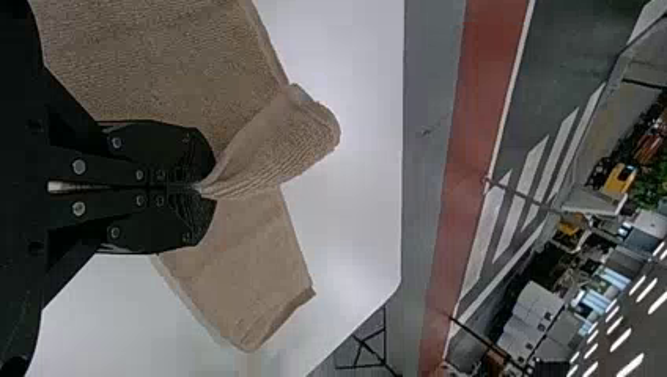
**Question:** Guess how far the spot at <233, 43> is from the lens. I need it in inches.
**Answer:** approximately 12.4 inches

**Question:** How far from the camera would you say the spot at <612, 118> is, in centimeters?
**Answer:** approximately 643.7 centimeters

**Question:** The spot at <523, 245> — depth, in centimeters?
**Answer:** approximately 622.5 centimeters

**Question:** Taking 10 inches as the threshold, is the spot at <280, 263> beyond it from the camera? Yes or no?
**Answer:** yes

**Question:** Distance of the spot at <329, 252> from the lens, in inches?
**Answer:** approximately 24.3 inches

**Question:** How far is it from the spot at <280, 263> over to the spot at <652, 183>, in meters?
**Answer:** approximately 10.019 meters

